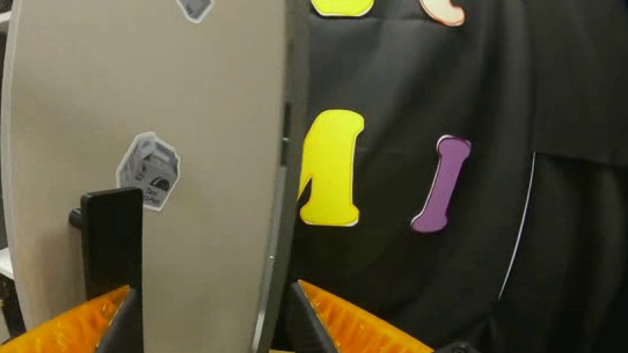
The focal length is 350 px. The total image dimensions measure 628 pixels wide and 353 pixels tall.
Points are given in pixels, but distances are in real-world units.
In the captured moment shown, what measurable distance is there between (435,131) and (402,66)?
0.209 metres

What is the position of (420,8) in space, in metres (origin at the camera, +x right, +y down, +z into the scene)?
(0.351, -0.522, 0.850)

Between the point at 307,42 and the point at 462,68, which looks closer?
the point at 307,42

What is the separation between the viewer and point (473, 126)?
0.918 meters

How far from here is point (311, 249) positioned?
91.8cm

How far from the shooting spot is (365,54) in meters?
0.855

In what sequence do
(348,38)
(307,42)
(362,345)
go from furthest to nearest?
(348,38) > (307,42) > (362,345)

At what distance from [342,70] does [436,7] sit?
401 mm

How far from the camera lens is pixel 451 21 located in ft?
2.834

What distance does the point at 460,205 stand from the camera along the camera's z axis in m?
0.950

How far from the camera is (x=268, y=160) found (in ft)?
1.063

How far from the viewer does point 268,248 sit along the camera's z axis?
361mm

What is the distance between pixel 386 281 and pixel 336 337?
92.2 cm

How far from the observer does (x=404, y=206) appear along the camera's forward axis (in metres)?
0.928

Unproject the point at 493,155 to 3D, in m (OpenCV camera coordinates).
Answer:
(0.562, -0.064, 0.937)

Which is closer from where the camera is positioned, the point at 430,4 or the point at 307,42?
the point at 307,42

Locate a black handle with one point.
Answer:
(111, 242)

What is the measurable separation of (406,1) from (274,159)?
80.8 cm
